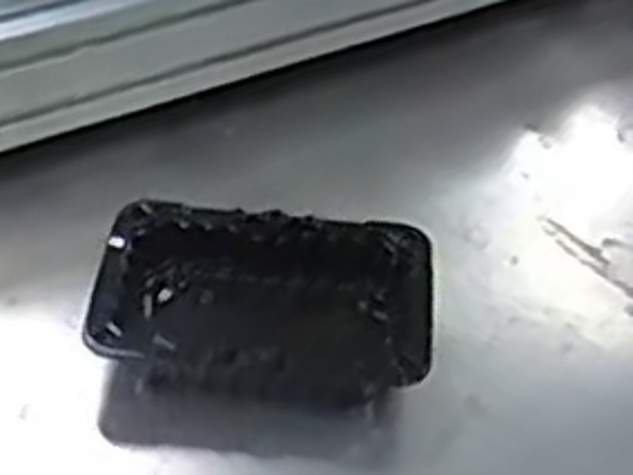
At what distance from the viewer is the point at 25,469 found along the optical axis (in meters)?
0.656

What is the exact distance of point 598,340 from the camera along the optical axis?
0.780 meters

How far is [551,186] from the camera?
0.882 m

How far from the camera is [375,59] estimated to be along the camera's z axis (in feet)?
3.046

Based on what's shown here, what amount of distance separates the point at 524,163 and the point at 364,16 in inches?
6.23

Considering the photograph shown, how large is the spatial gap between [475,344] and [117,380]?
0.215 m

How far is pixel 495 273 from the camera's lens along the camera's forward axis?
32.16 inches

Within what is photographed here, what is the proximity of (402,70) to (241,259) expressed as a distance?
0.240 meters

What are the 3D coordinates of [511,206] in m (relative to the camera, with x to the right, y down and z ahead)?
(0.134, -0.021, 0.877)

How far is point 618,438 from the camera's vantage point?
0.721 metres

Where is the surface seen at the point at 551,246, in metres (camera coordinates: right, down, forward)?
(0.153, 0.006, 0.830)

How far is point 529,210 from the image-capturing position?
0.867m

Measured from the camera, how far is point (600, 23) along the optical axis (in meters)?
1.048

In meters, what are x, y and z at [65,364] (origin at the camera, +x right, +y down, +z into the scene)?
(-0.145, 0.074, 0.720)

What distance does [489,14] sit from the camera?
990mm
